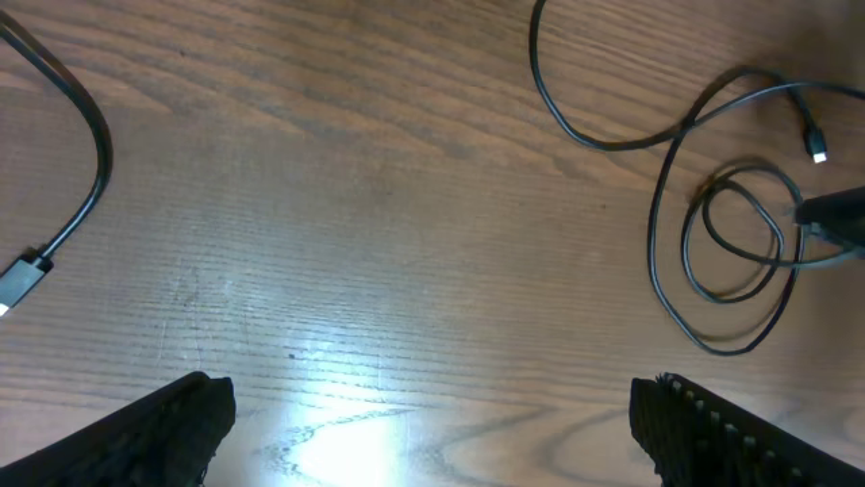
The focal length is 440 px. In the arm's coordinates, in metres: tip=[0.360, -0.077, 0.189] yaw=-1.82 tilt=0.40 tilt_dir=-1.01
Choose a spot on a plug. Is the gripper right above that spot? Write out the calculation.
Plug: at (815, 141)
Spot straight below the gripper: (348, 246)
Gap right in the picture: about 0.376 m
Gap up in the picture: about 0.073 m
Picture right, in the arm's axes = (cos(yaw), sin(yaw)) = (cos(-1.82), sin(-1.82)) = (-0.247, -0.969)
Picture up, in the arm's axes = (-sin(yaw), cos(yaw)) = (0.969, -0.247)
Move = gap right * picture right + gap up * picture up = 0.376 * (-0.247, -0.969) + 0.073 * (0.969, -0.247) = (-0.022, -0.382) m
New position = tip + move = (0.360, -0.077) + (-0.022, -0.382) = (0.338, -0.459) m
Length of the move = sqrt((-0.022)^2 + (-0.382)^2) = 0.383 m
Lined up (within 0.02 m)? 0.383 >= 0.02, so no
